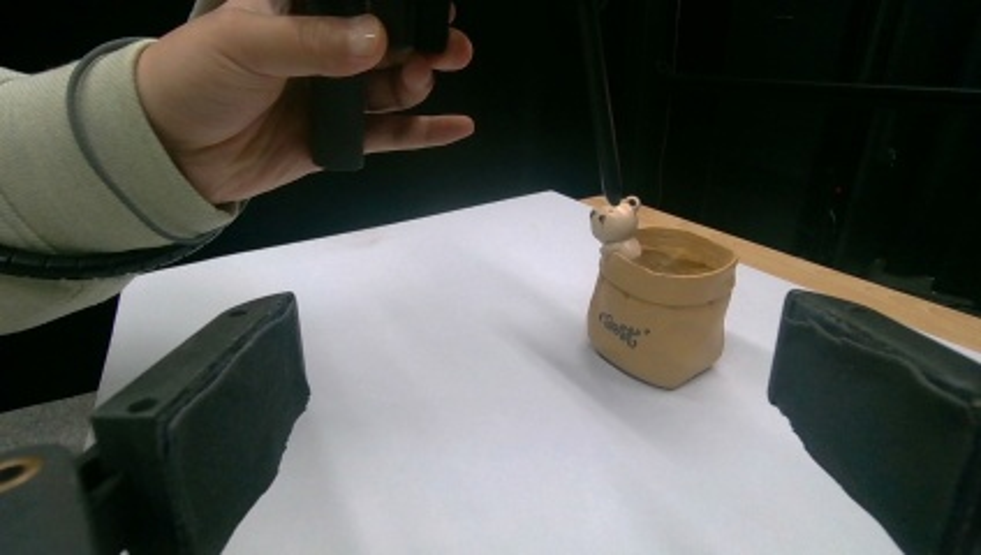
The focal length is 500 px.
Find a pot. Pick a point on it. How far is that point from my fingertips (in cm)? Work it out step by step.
Where the fingertips would meet: at (528, 316), depth ≈ 11.2 cm
Pot: at (660, 304), depth ≈ 27.9 cm
Forward = object depth - fingertip depth = 27.9 - 11.2 = 16.7 cm
Right of the fingertips ≈ 8.7 cm
Down from the fingertips ≈ 0.6 cm
Straight-line distance = √(forward² + right² + down²) = √(16.7² + 8.7² + 0.6²) = 18.8 cm
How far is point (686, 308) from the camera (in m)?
0.277
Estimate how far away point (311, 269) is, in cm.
47.8
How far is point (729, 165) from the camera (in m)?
1.447
